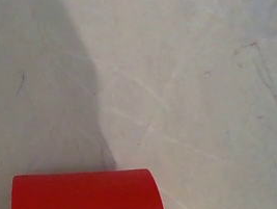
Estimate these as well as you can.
**What's the depth of the spot at (42, 157) in this frame? Tell me briefly.**
Somewhere near 96 mm.

**I'd like the distance from the camera to the spot at (14, 71). Tell me briefly.**
I'd say 91 mm.

**Guess how far the spot at (155, 10) is from the lens. Tell me briefly.**
About 99 mm.

**How far off is the spot at (178, 4) from whoever took this picture? Tell me briefly.**
101 mm or so.

**Please report the distance between the lens and the spot at (59, 158). Tell me briefly.**
97 mm from the camera.

**Could you estimate how far the spot at (248, 85) is from the camera? Tell me briefly.**
That's 110 mm.

